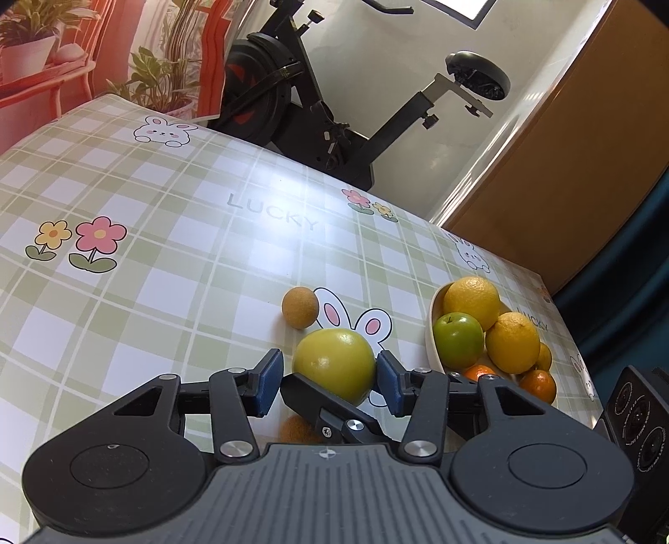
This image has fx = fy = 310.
Relative to the camera, the spot at pixel [324, 237] sits at a depth of 29.7 cm.
The nearer to the camera, of the spot at pixel [562, 376] and the spot at pixel [130, 49], is the spot at pixel [562, 376].
The vector from the spot at pixel [416, 313] to the spot at pixel [353, 32] has a length of 122.3 cm.
Measured point to point, the spot at pixel [466, 274] and the spot at pixel [324, 237] are 21.4 cm apart.
The depth of the spot at pixel [353, 32] is 95.0 cm.
The spot at pixel [562, 376] lies at a distance from the spot at pixel [130, 49] of about 115.7 cm.
The distance from the camera to the spot at pixel [305, 373] is 14.2 cm.
